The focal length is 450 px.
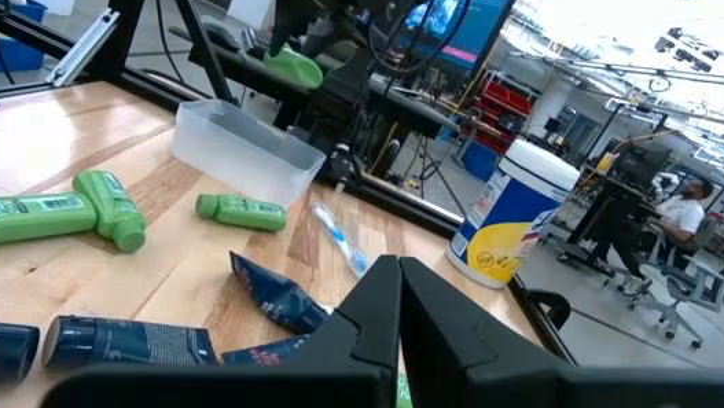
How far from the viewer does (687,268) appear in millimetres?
3980

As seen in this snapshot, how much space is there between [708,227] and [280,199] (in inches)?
208.89

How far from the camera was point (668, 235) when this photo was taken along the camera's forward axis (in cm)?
415.9

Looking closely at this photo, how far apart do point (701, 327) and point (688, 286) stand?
742mm

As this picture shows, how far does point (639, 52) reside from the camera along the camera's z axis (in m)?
4.963

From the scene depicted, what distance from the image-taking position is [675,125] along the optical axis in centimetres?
495.6

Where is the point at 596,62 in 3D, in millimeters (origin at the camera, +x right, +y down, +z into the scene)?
(2703, -1631, 5093)

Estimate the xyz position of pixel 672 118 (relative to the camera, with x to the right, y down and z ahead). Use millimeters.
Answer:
(3470, -954, 4955)

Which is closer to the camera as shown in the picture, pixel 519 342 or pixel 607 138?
pixel 519 342

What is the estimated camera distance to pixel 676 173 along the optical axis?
4.614 m

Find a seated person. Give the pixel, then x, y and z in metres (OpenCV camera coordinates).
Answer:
(686, 224), at (2.979, 0.188, 4.086)

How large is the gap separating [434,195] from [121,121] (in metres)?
4.214

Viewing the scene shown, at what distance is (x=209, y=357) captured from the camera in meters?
0.294

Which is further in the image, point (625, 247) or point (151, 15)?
point (625, 247)

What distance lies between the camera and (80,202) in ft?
1.161

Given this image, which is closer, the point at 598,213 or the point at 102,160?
the point at 102,160

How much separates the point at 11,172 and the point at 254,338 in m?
0.268

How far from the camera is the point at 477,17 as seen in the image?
3.362ft
